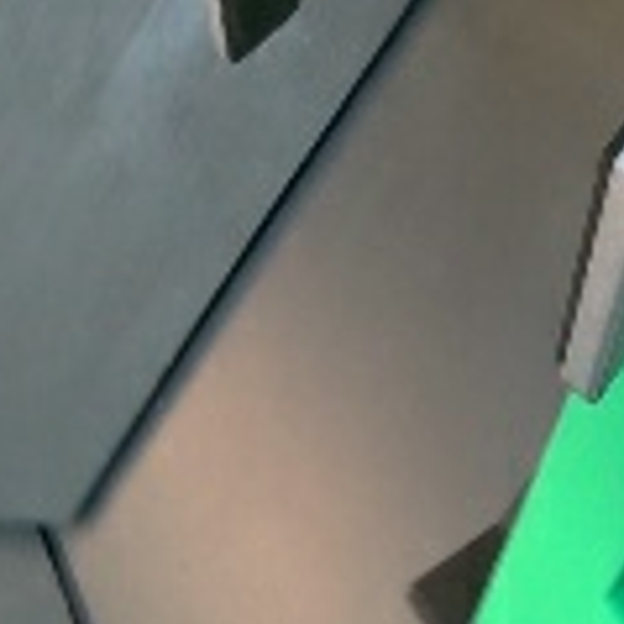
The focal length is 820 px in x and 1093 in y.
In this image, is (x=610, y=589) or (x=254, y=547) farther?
(x=254, y=547)

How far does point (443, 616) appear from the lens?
0.259 metres

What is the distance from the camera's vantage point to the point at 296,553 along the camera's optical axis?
1.099ft

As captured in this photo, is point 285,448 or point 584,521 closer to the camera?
point 584,521

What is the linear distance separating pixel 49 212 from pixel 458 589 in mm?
218

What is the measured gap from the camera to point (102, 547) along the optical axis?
39.4 cm

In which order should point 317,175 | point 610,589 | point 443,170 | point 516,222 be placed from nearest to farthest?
point 610,589 < point 516,222 < point 443,170 < point 317,175

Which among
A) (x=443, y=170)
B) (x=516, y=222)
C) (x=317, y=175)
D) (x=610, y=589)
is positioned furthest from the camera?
(x=317, y=175)

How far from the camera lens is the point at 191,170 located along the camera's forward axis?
0.363 meters

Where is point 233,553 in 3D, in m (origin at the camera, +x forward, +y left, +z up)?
(0.352, 0.033, -0.078)

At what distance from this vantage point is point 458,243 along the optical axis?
0.320m

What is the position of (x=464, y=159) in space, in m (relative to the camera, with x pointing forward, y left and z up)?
(0.326, -0.061, 0.046)

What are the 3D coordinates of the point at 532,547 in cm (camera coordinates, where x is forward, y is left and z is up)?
(22.5, -6.2, -5.0)

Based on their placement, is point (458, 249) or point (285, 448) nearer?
point (458, 249)

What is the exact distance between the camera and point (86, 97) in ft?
1.172

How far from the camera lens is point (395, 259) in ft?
1.098

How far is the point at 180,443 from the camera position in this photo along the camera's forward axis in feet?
1.244

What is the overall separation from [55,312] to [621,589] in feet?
0.870

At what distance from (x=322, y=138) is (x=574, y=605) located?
20.2 cm

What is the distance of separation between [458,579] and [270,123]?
0.170 meters

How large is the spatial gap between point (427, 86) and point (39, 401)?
0.677 feet

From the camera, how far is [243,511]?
353 mm

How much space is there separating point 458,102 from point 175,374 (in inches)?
6.34
